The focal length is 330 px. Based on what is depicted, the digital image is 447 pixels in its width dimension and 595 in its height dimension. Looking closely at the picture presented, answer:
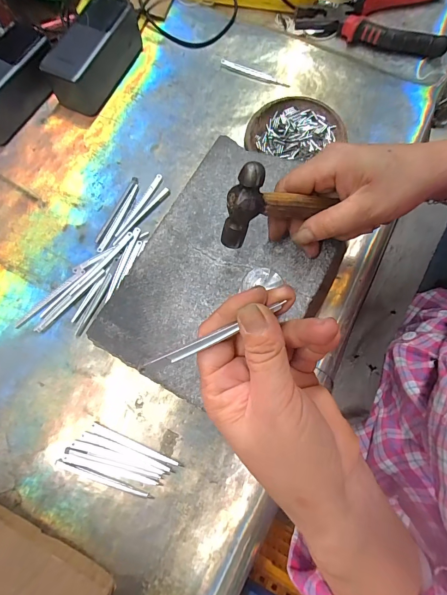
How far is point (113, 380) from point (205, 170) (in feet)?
0.729

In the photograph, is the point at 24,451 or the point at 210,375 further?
the point at 24,451

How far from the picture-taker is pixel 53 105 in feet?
1.317

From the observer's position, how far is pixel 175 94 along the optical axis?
405mm

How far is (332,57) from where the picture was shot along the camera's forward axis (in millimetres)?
422

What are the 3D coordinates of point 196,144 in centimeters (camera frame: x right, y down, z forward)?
(-3.2, -18.2, 38.9)

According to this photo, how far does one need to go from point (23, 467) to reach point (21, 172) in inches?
12.53

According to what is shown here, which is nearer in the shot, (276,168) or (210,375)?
(210,375)

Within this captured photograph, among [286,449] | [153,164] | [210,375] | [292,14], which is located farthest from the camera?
[292,14]

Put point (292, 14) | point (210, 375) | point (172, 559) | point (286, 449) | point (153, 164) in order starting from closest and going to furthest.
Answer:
1. point (286, 449)
2. point (210, 375)
3. point (172, 559)
4. point (153, 164)
5. point (292, 14)

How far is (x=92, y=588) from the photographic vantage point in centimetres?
23.8

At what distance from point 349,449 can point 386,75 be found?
453 mm

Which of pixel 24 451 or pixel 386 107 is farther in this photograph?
pixel 386 107

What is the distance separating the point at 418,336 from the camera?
35.7 centimetres

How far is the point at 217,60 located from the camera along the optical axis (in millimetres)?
418

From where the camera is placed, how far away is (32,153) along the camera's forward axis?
0.383 m

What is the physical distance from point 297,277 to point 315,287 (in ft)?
0.057

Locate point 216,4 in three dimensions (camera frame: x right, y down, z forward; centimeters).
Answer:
(-1.0, -40.3, 45.2)

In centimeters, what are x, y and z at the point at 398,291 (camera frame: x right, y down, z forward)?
(20.3, -0.7, 38.3)

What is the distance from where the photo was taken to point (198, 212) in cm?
30.1

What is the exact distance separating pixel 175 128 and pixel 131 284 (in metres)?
0.224

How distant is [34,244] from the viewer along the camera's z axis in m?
0.353

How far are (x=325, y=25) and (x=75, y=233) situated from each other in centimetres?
42.2
